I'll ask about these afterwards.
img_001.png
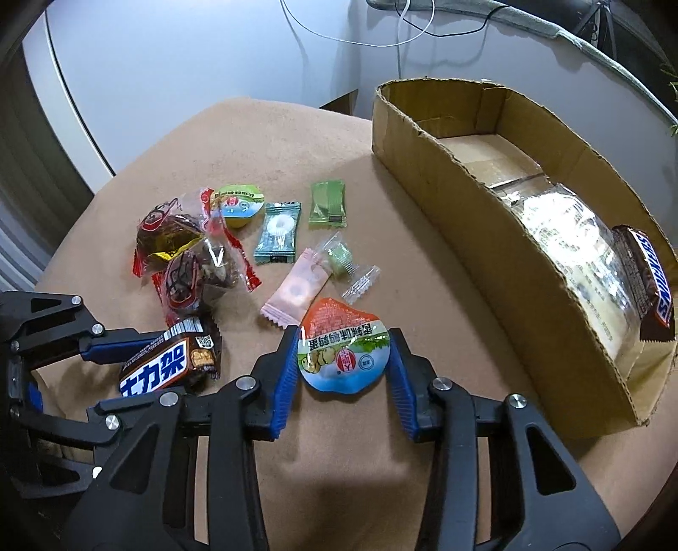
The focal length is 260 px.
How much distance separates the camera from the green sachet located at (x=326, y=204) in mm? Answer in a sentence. The green sachet located at (x=326, y=204) lies at roughly 172 millimetres from the camera.
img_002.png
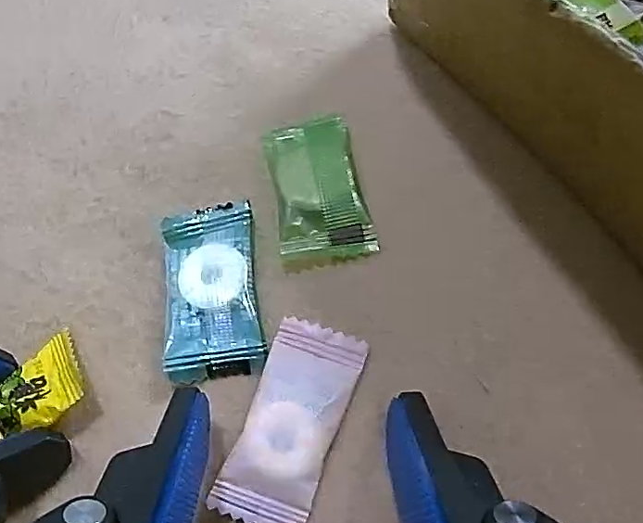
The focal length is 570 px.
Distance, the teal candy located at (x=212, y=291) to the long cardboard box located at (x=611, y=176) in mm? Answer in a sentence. Measured point to point, the teal candy located at (x=212, y=291) and the long cardboard box located at (x=611, y=176) are 99 millimetres apart.
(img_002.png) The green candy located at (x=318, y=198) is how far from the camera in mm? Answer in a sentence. Relative to the camera, the green candy located at (x=318, y=198) sits at a depth of 149 millimetres.
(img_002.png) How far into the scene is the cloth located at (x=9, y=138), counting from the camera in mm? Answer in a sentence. Along the camera's viewing axis, the cloth located at (x=9, y=138) is 182 millimetres out.
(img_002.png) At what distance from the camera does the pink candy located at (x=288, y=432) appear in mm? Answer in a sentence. The camera depth at the pink candy located at (x=288, y=432) is 122 millimetres.
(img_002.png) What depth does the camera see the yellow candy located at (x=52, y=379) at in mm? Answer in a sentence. The camera depth at the yellow candy located at (x=52, y=379) is 132 millimetres.
